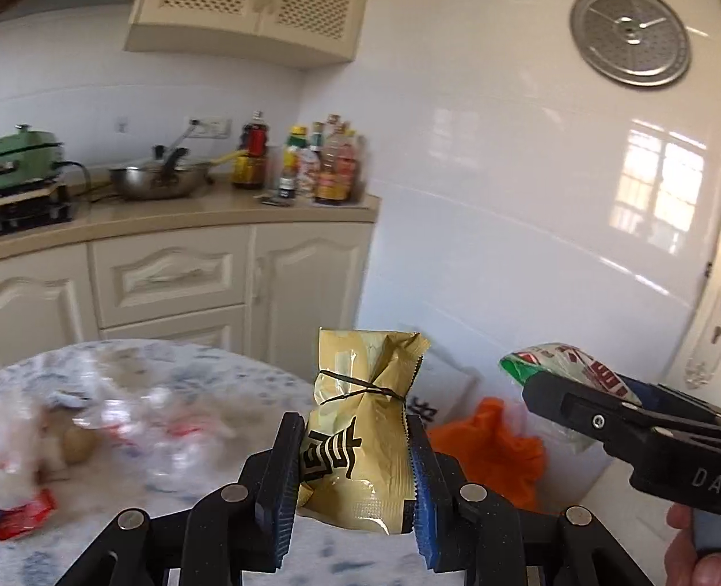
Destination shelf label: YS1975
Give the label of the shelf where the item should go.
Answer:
Shelf YS1975
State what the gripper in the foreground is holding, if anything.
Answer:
It is holding a gold packet with dark lettering, tied with a dark band.
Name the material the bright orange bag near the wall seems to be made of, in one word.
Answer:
Plastic
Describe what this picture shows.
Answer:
A gripper holds up a packet over a round table in a kitchen with pale cabinets, bottles and a pan on the counter, and shiny white walls.
camera to the surface at (86,223) longer than camera to the surface at (162,319)? Write 1 for yes and 0 for no.
Answer:
0
What's the camera depth reading for the gold packet at (360,438)?
Answer:
about 9.6 cm
Depth reading at the surface at (496,216)?
Answer:
about 80.8 cm
If you stretched a string from the gold packet at (360,438) straight to the surface at (162,319), how long would it be?
Answer:
about 82.6 cm
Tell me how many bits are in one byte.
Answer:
Eight bits
